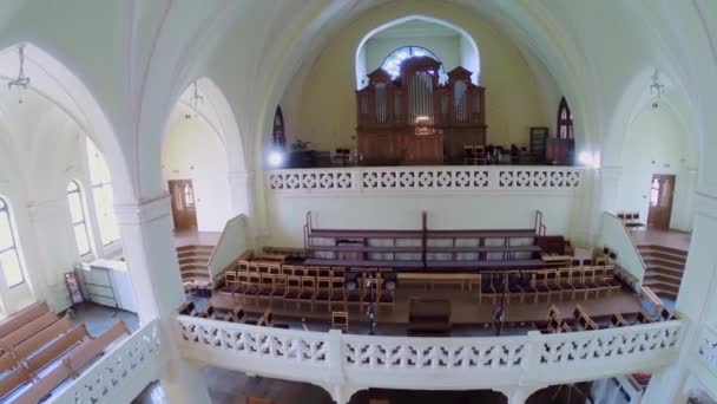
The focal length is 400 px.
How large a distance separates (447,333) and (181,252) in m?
9.69

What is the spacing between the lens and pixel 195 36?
748 cm

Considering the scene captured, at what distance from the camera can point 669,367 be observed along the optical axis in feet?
22.5

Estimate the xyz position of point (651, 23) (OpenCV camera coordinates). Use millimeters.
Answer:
(5071, -3092, 6898)

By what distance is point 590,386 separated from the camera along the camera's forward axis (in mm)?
8383

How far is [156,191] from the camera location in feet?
23.7

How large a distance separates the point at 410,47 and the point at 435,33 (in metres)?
1.47

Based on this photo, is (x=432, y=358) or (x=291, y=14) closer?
(x=432, y=358)

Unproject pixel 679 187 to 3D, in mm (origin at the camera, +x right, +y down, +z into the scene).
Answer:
(11997, -550, 14883)

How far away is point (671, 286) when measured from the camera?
1174 centimetres

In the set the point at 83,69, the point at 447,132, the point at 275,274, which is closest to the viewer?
the point at 83,69

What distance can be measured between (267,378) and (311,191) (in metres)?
5.49

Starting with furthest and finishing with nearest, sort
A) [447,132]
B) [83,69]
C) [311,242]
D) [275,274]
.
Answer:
[447,132], [311,242], [275,274], [83,69]

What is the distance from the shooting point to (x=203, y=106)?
12797mm

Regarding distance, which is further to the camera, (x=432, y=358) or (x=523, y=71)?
(x=523, y=71)

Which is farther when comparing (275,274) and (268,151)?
(268,151)

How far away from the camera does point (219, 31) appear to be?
27.4 feet

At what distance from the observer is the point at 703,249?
247 inches

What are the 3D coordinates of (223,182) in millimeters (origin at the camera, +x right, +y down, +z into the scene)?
(-5406, -779, 15961)

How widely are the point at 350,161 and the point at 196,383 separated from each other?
9601 mm

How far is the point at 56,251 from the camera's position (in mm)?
12609

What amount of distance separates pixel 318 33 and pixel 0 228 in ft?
37.2

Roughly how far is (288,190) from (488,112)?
28.6 feet
